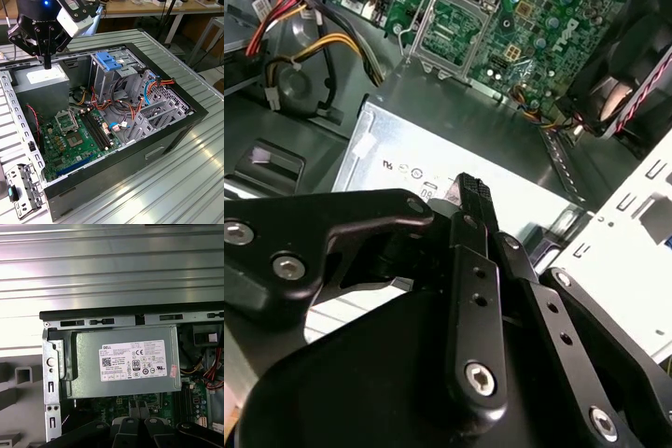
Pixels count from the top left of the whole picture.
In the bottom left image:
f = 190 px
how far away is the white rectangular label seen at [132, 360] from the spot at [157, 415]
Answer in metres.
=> 0.189
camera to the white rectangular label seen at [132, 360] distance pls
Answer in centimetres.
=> 21.5
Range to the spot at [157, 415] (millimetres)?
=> 345
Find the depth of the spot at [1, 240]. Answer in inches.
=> 15.7
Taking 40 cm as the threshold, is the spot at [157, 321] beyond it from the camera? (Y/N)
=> N
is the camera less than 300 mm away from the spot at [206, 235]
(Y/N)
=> N
